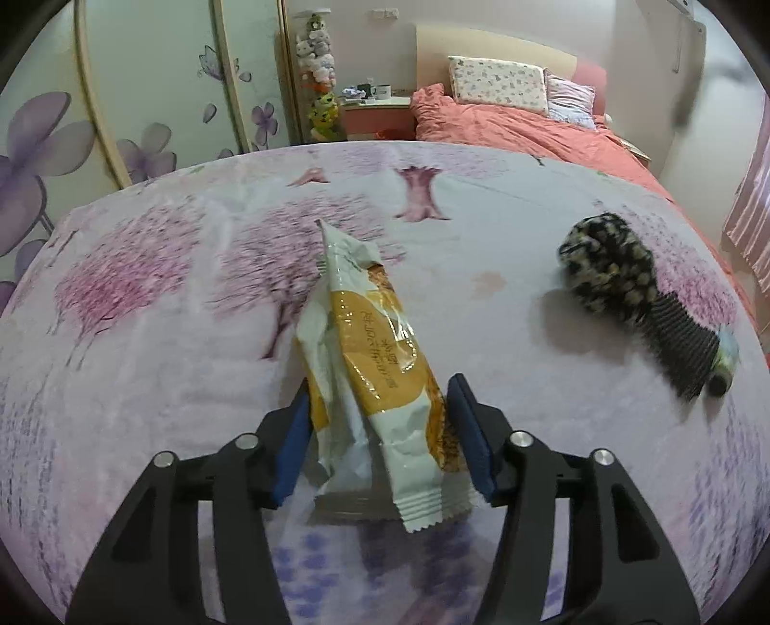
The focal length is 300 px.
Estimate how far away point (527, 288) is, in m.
0.164
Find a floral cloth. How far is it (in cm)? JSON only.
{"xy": [148, 326], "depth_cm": 15.1}
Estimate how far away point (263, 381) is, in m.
0.131
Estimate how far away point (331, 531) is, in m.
0.091
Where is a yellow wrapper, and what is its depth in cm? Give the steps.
Pixel: (370, 356)
Opposite edges: (311, 395), (425, 358)
Size in pixels = √((425 - 311)² + (395 - 358)²) = 120 px
True size ≈ 4.5 cm
Depth = focal length × true size / size in pixels = 300 × 4.5 / 120 = 11.2 cm
